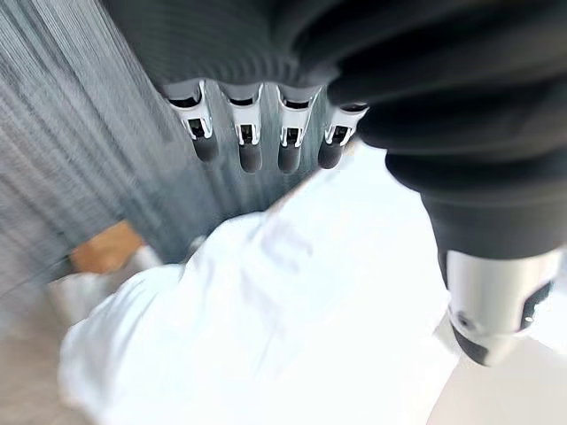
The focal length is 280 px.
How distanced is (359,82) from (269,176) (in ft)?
3.27

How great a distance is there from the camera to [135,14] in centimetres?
6.2

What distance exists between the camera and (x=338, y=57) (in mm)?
63

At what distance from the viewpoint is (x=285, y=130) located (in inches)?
6.04

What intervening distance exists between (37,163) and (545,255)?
2.575 feet

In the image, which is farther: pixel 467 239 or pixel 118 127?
pixel 118 127

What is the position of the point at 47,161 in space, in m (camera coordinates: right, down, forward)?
(-0.510, -0.140, 0.582)

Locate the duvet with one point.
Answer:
(292, 310)

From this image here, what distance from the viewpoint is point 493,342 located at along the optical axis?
0.351ft

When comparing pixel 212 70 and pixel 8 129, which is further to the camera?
pixel 8 129

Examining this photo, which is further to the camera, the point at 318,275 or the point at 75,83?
the point at 75,83

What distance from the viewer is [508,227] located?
7.5cm

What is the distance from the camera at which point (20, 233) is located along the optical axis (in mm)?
595

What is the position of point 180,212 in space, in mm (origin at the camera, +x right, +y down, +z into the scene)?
(-337, -50, 853)

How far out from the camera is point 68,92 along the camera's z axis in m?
0.56

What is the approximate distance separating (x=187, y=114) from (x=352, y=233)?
448 mm

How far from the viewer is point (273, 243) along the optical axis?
52.7cm

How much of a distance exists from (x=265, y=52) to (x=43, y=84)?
69.8cm
